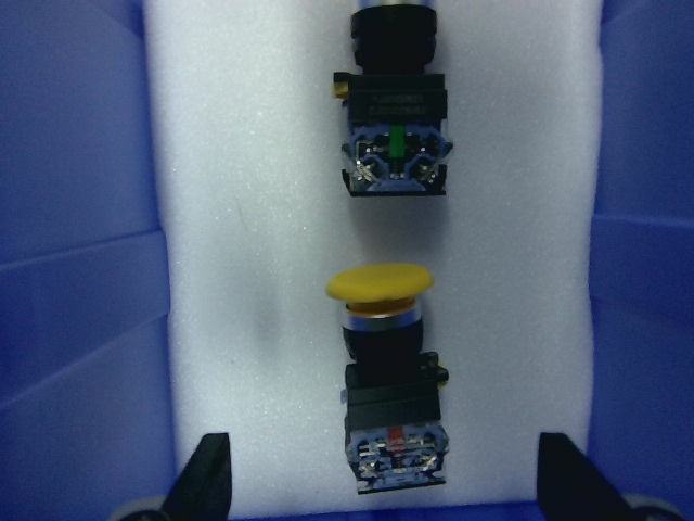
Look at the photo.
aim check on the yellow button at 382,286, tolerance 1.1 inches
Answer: no
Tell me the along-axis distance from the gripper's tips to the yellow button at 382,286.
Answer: ~2.7 centimetres
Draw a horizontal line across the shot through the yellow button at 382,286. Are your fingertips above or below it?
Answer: below
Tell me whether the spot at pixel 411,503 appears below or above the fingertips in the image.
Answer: below
